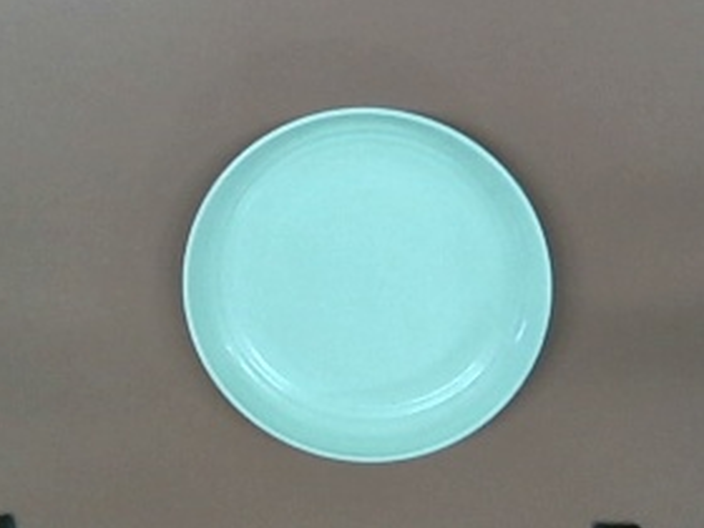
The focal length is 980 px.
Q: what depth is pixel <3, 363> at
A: 58.3 cm
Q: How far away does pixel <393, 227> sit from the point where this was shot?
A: 53.4 cm
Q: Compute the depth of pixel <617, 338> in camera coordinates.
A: 54.5 cm
